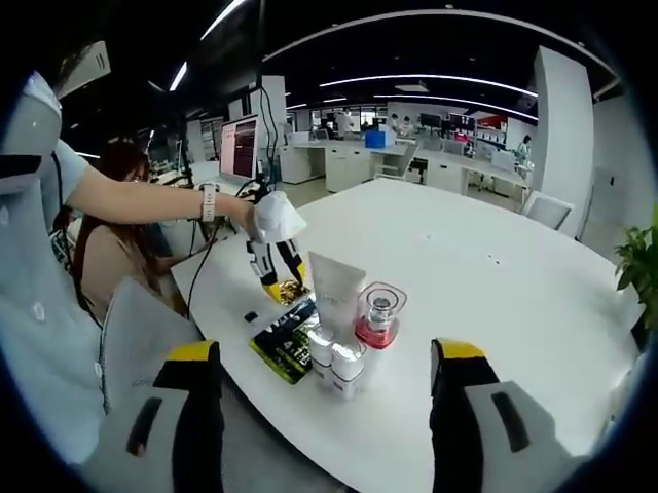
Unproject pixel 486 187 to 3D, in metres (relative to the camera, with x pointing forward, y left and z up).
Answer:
(3.289, -3.137, 1.163)

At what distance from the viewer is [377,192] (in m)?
0.963

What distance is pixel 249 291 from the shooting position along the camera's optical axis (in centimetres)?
42.9

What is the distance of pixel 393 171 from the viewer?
93.21 inches

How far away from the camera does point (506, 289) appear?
1.199 ft

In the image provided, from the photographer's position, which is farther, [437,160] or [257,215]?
[437,160]

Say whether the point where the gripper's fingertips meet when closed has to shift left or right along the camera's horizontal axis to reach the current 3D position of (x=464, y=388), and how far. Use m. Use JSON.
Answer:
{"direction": "right", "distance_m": 0.039}

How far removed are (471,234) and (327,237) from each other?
46.6cm

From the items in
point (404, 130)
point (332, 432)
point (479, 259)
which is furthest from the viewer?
point (404, 130)

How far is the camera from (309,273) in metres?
0.474

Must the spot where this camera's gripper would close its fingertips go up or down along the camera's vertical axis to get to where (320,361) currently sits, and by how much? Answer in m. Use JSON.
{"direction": "down", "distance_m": 0.064}

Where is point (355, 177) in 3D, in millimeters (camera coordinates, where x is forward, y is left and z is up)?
(2785, -380, 931)

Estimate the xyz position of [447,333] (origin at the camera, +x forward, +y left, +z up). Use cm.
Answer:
(30.5, -20.5, -14.7)

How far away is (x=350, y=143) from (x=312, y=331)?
344.2cm

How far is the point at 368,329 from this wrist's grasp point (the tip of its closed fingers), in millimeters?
68

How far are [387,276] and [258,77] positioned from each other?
560 millimetres

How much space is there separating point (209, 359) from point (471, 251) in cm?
63.0

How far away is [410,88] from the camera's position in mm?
3834

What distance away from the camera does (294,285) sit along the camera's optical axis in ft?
1.405

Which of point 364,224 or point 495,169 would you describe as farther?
point 495,169

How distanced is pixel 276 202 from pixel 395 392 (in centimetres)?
31.1

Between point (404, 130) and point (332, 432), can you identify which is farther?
point (404, 130)

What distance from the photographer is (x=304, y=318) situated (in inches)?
14.15

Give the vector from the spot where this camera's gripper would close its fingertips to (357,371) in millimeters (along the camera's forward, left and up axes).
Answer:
(62, -19, -69)

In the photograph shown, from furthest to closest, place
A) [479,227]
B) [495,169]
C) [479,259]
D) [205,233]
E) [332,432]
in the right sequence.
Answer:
[495,169], [205,233], [479,227], [479,259], [332,432]

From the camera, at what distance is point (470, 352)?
0.076 m

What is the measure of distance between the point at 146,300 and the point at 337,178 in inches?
117.05
